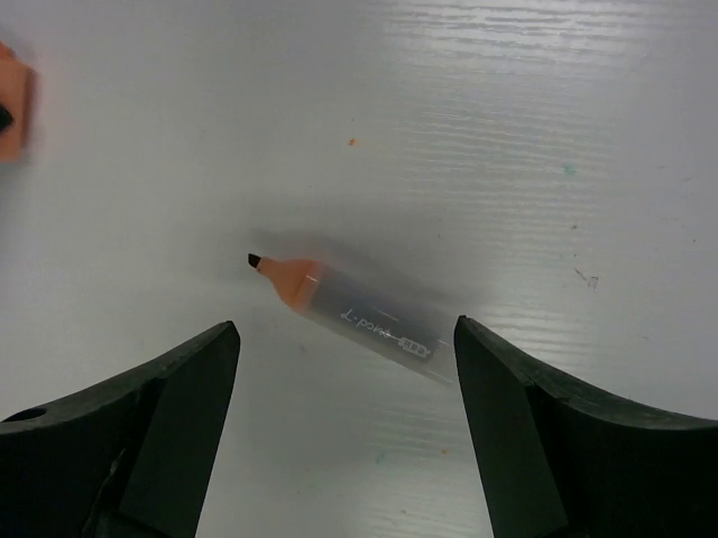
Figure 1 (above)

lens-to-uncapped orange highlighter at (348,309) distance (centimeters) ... 19.3
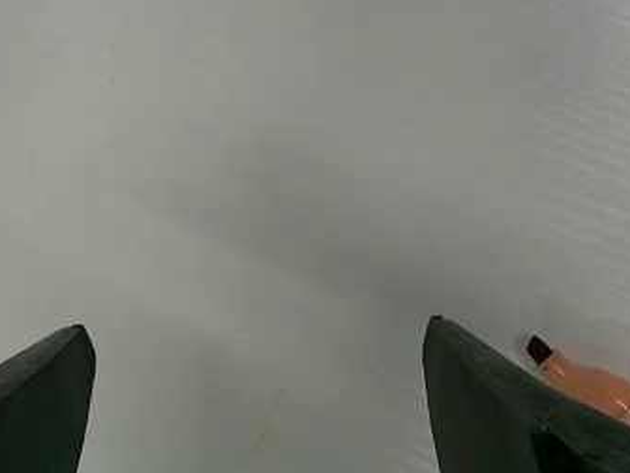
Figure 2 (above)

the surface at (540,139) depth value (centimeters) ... 18.6
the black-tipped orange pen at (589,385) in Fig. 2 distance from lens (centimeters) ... 18.5
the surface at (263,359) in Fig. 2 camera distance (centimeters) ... 22.1
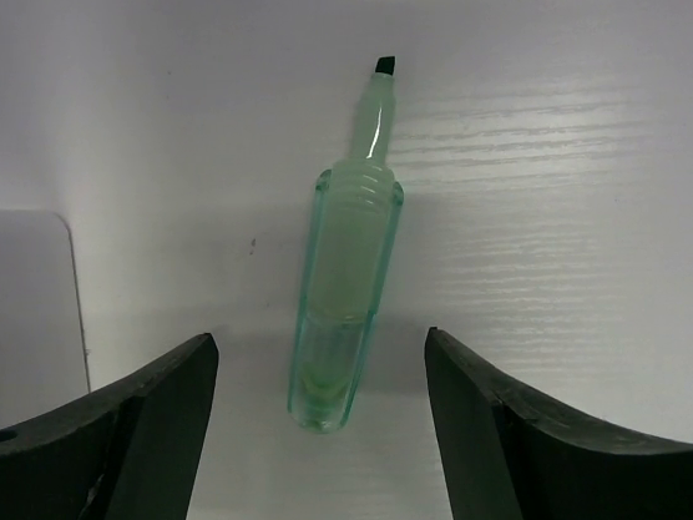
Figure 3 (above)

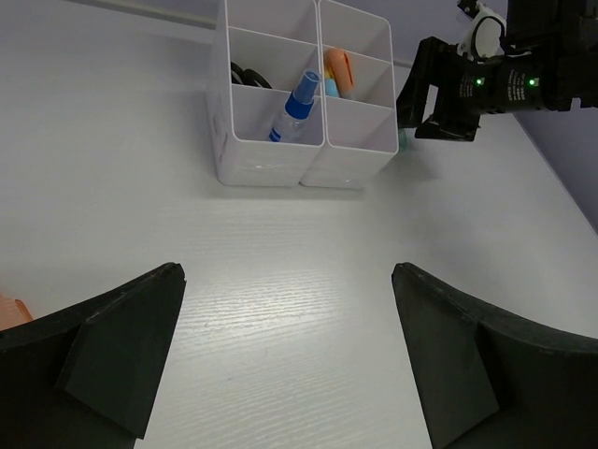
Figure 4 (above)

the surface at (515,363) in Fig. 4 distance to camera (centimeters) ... 6.4
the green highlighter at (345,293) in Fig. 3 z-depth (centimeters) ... 15.6
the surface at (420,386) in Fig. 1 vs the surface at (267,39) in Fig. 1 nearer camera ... surface at (267,39) in Fig. 1
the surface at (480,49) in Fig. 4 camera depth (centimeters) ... 40.8
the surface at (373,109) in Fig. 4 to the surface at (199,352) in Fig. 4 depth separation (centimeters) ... 10.5
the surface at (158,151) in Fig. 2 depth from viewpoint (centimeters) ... 22.6
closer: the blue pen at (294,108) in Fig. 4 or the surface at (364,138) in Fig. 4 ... blue pen at (294,108) in Fig. 4
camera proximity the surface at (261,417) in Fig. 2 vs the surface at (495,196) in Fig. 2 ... surface at (495,196) in Fig. 2
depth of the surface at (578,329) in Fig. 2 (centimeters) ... 18.8
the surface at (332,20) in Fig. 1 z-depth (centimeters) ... 16.2
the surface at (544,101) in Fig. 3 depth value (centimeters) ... 15.1
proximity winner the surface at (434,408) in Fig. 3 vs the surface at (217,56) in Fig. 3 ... surface at (434,408) in Fig. 3
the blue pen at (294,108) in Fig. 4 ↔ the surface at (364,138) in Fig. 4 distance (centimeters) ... 13.8
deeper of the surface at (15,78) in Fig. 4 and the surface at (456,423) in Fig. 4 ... surface at (15,78) in Fig. 4
